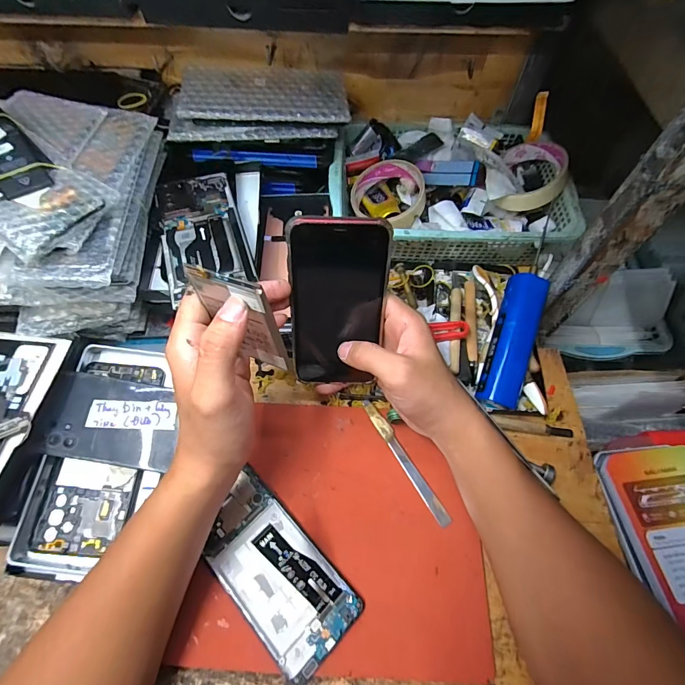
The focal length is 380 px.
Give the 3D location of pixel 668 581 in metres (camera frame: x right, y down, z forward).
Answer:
(0.267, 0.195, 0.309)

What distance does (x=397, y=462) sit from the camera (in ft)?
1.13

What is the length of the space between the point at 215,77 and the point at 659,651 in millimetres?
582

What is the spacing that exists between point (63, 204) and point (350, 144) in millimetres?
320

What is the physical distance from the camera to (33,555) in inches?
11.80

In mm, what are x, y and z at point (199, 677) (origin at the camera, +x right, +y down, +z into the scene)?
(-104, 244, 275)

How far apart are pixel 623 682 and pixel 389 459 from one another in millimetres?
197

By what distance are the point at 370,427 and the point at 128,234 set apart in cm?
27.7

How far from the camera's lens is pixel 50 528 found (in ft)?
1.00

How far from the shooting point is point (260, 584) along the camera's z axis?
0.30 m

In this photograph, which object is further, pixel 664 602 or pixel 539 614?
pixel 664 602

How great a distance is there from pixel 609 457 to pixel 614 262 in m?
0.19

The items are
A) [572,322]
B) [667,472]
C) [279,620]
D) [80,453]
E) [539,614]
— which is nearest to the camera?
[539,614]

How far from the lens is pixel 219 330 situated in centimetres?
21.7

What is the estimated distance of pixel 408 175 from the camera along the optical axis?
447 mm

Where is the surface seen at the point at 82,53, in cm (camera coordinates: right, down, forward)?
(-28.0, -31.1, 40.7)

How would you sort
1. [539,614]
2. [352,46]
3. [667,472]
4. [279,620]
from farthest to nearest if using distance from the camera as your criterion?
[352,46], [667,472], [279,620], [539,614]

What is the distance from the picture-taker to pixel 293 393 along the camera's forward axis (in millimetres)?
386

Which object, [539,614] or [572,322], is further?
[572,322]

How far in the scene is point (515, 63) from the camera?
0.41 meters

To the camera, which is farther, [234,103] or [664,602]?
[234,103]

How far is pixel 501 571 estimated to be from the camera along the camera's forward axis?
0.28 meters

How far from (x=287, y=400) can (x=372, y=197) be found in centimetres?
26.6
